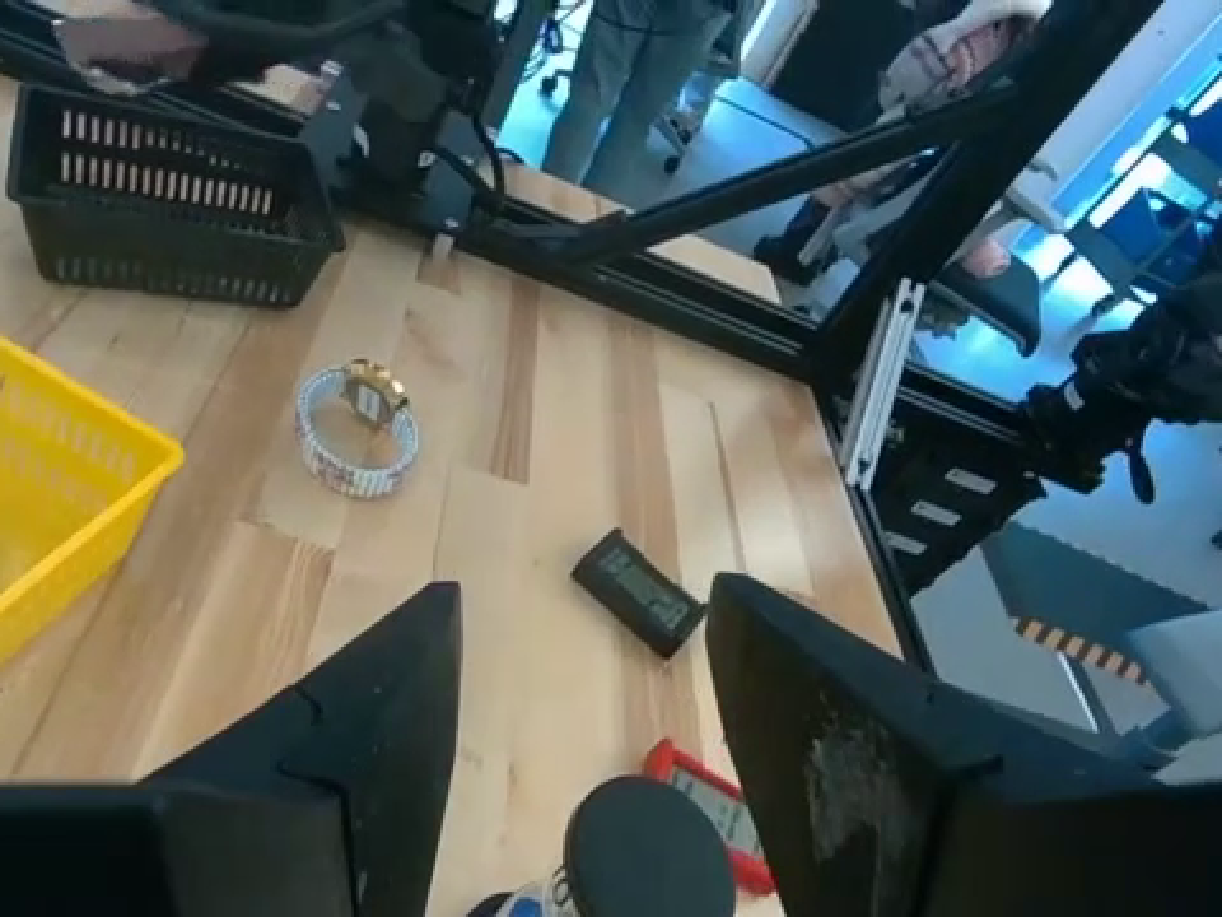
distance camera to the wristwatch at pixel 357,383 - 16 in
the wristwatch at pixel 357,383 real width - 2 in
